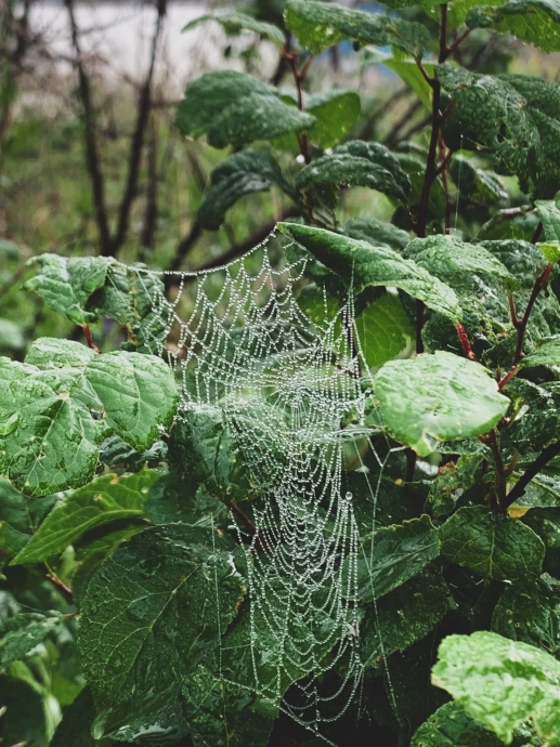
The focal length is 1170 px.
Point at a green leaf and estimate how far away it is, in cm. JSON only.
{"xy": [155, 626], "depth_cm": 52.1}
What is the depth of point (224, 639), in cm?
52.5
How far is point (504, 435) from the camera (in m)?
0.502
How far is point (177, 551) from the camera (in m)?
0.541
